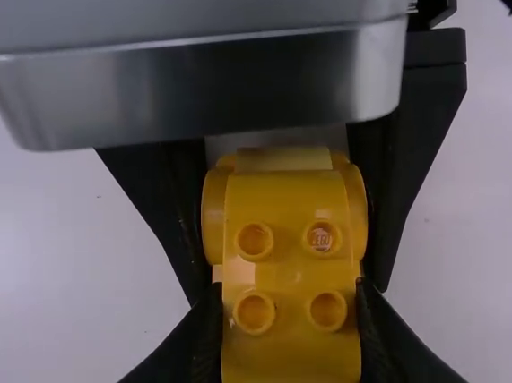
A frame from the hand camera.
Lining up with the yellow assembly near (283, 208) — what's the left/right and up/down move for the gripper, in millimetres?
left by 2 / up by 28
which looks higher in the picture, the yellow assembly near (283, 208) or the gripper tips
the yellow assembly near (283, 208)
